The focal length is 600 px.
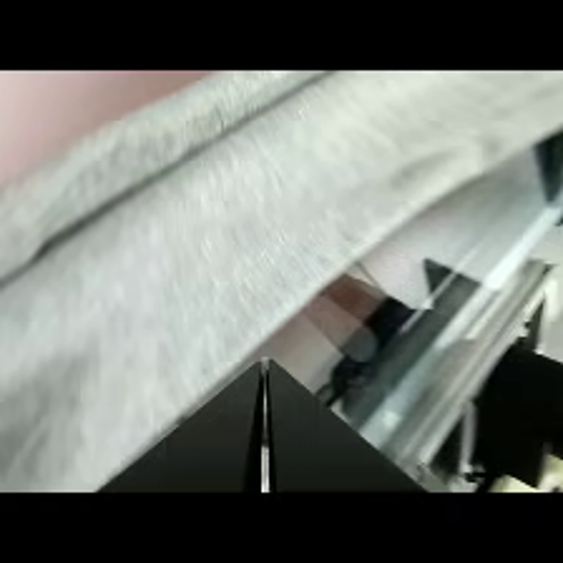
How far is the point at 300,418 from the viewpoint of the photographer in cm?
12.9

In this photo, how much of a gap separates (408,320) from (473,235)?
11.6 cm

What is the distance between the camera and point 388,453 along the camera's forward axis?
0.519 meters

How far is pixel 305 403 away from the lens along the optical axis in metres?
0.137

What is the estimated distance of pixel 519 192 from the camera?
60.4cm

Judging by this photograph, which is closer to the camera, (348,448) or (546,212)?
(348,448)

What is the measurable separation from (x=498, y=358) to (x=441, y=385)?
0.287 feet

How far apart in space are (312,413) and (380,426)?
369mm

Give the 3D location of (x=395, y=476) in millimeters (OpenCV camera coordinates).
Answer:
(24, 33, 107)

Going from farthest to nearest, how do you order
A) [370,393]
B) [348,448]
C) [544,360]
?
[544,360] > [370,393] > [348,448]

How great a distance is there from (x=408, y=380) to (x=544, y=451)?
0.192m

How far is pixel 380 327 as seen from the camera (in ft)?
1.530

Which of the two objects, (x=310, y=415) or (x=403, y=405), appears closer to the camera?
(x=310, y=415)

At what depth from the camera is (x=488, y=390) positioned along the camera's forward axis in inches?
23.90

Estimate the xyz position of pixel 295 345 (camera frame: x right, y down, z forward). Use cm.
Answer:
(2.0, 3.4, 37.6)

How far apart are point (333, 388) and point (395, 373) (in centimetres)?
7.6

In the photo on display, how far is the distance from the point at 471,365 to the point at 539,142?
0.231 metres

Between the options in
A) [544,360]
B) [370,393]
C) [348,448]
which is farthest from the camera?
[544,360]

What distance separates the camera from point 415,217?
1.456 feet

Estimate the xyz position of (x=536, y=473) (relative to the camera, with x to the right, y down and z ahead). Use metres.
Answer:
(0.277, 0.185, 0.611)

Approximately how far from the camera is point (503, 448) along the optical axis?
621 millimetres

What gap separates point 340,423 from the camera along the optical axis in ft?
0.424

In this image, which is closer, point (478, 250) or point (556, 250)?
point (478, 250)
